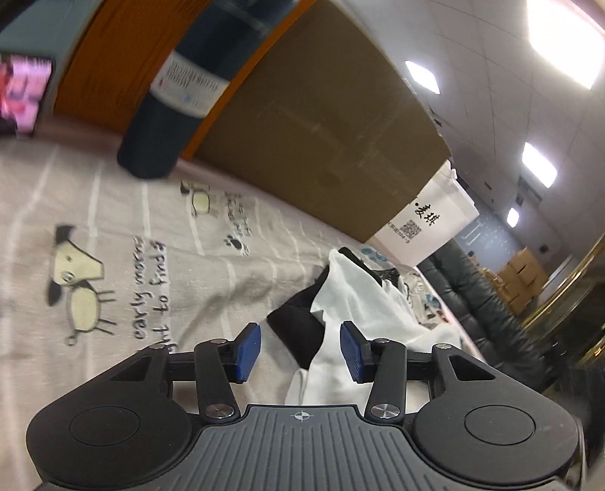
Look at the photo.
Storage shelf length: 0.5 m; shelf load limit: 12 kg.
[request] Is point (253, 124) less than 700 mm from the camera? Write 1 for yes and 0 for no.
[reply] 1
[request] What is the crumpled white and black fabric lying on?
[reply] The beige cloth with cartoon dogs.
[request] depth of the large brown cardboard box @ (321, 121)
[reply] ~368 mm.
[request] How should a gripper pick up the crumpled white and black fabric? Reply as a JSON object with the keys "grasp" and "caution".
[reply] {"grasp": "pinch a raised fold of the fabric", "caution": "avoid pinching the cloth underneath"}
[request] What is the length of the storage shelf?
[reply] 0.5 m
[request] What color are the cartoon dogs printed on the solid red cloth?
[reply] The cloth is beige, not red; the dogs are pale yellow.
